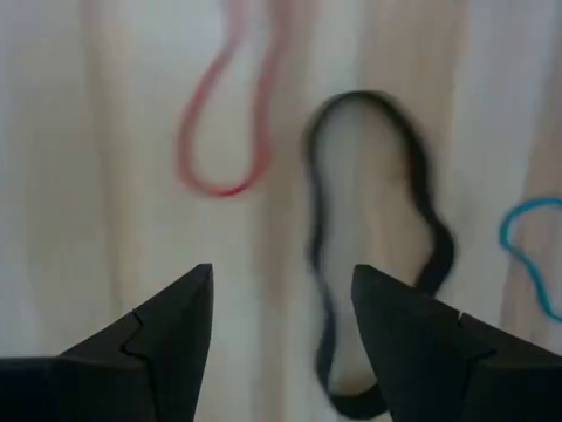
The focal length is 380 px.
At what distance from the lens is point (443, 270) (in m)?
0.186

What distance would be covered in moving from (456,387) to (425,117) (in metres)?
0.125

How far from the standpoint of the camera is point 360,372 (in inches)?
7.47

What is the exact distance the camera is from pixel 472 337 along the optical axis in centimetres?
6.7

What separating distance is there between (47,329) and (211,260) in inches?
2.81

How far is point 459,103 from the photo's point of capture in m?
0.167

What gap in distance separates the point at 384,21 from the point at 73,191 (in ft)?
0.443

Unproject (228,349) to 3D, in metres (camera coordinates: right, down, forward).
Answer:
(-0.024, 0.062, 0.168)

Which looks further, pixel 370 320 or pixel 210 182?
pixel 210 182

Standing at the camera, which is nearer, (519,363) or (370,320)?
(519,363)

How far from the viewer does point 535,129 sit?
18.0cm

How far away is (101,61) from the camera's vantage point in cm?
12.7

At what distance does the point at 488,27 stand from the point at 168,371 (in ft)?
0.578

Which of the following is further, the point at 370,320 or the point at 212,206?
the point at 212,206

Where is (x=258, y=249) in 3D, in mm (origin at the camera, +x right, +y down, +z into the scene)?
(-10, 16, 159)

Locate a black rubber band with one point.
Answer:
[376, 245]

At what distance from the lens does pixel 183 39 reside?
13.3cm

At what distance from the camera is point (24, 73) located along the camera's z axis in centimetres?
12.2
